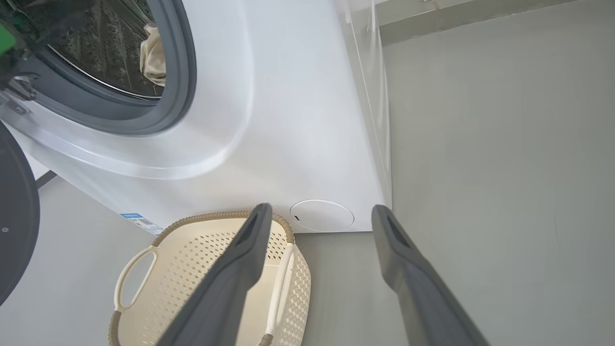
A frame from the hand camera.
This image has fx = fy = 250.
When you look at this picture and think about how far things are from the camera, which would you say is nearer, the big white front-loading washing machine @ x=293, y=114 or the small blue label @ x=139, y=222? big white front-loading washing machine
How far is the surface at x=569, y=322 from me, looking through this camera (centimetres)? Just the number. 27.3
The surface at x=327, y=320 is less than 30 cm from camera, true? Nope.
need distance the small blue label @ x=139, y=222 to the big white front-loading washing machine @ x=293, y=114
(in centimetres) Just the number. 51.7
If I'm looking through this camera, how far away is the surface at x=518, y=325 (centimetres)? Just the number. 29.2
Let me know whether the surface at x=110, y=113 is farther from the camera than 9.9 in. Yep.
